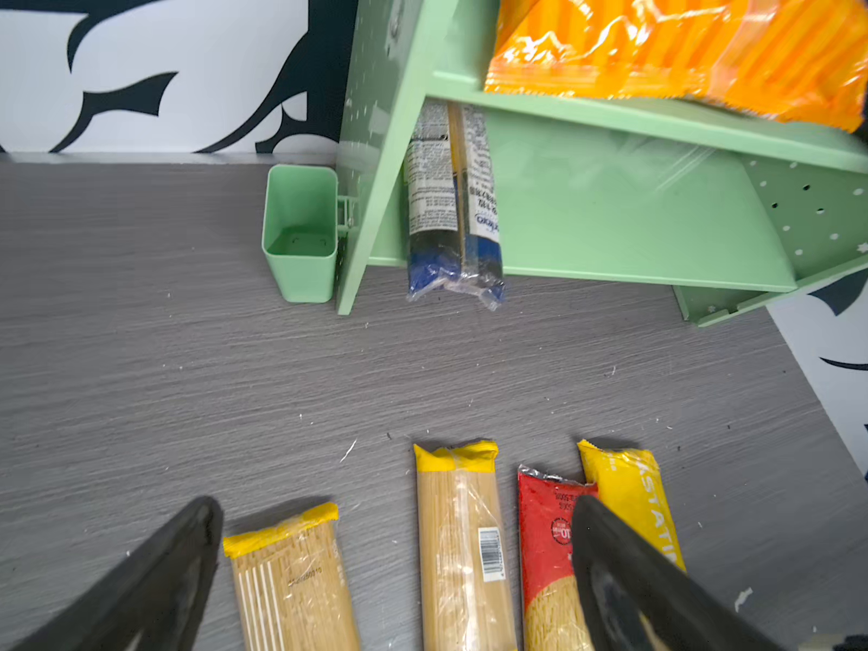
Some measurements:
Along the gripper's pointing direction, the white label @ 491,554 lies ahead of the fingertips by 138 mm.
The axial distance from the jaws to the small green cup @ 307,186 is 309 mm.
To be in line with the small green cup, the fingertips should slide 77 mm left.
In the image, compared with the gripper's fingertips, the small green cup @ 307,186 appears higher.
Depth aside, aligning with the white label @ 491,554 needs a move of 92 mm right and 240 mm down.
